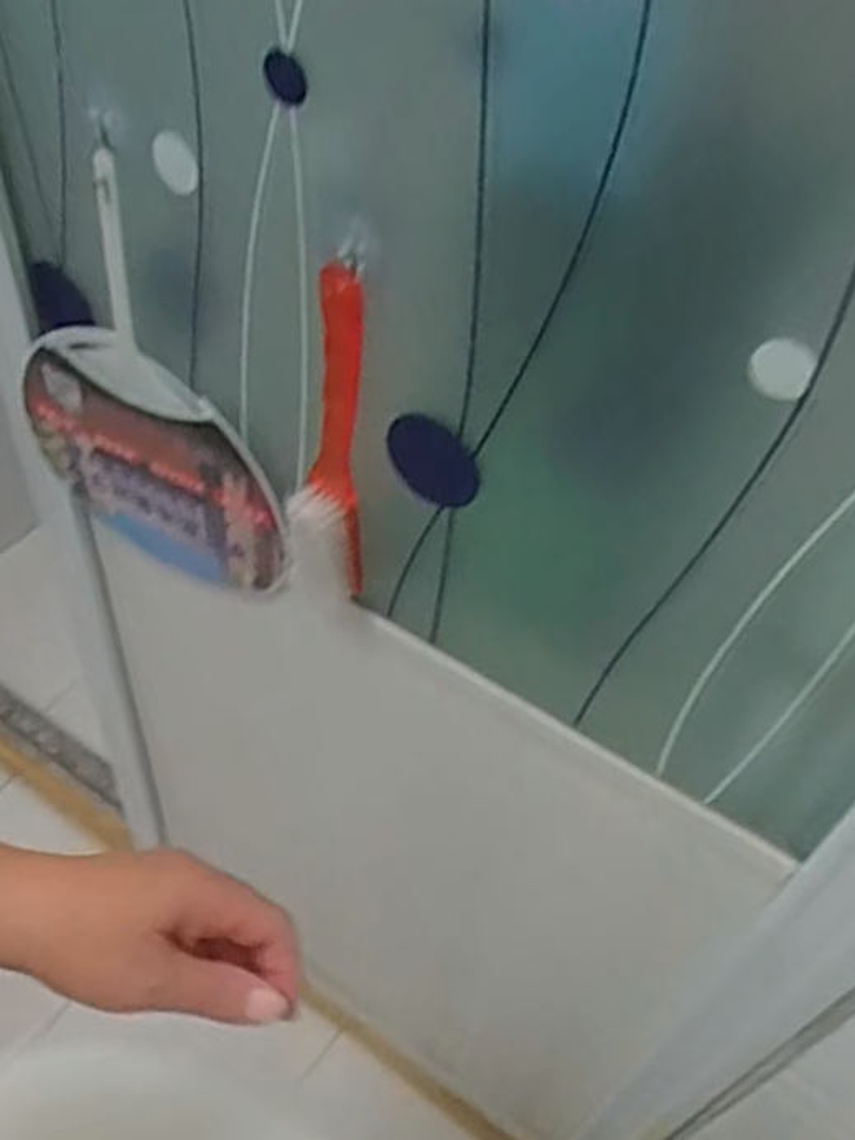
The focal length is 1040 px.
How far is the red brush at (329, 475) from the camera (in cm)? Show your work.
Edges: (327, 263), (323, 599)
Actual size parallel to the image plane ≈ 18.9 cm
Size in the image = sqrt((327 - 323)^2 + (599 - 263)^2) = 336 px
Depth = focal length * actual size / size in the image = 1040 * 18.9 / 336 = 58.5 cm
